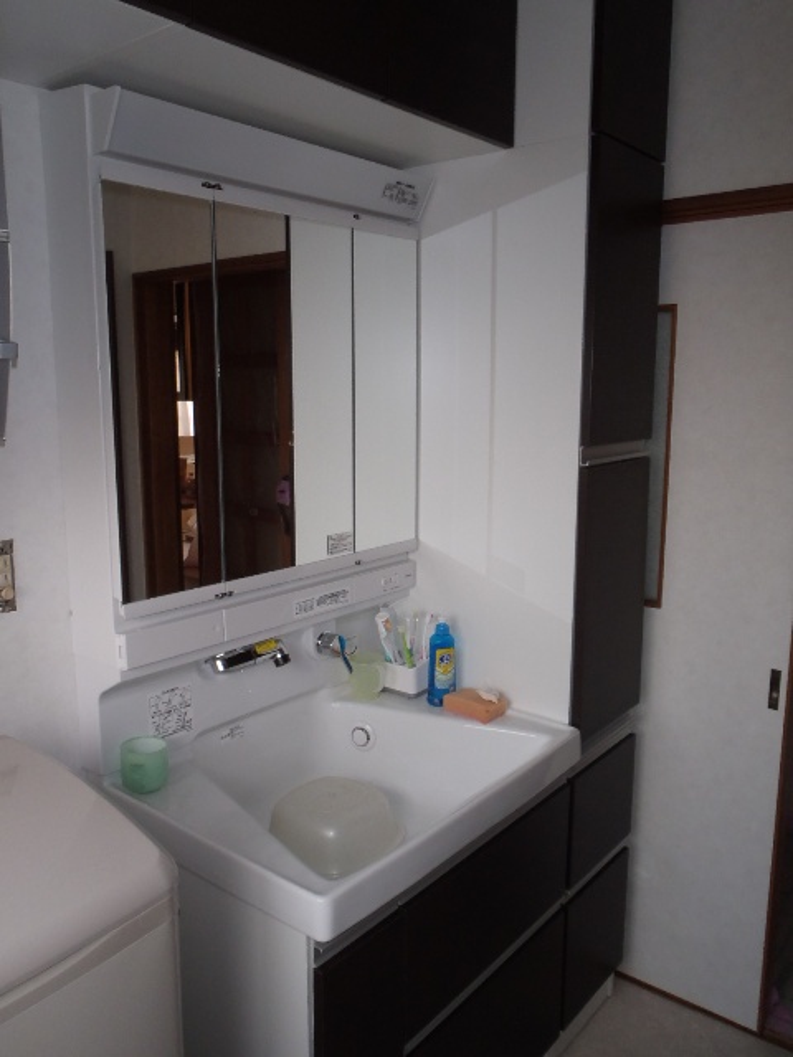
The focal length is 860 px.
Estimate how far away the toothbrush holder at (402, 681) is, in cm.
196.2
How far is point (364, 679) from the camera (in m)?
1.883
